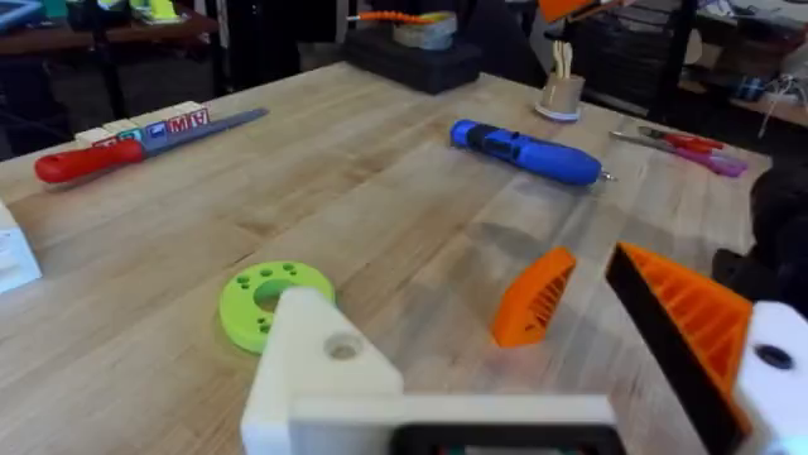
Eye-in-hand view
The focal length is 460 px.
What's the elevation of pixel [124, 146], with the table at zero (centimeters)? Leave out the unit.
2.0
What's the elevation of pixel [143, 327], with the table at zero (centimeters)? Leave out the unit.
0.0
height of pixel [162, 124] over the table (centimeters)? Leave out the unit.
2.4
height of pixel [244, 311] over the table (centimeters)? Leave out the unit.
1.9
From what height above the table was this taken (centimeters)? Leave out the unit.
28.4
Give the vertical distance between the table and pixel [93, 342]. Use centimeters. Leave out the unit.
0.0
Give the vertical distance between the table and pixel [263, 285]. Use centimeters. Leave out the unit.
1.7
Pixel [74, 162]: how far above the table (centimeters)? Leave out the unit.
2.5
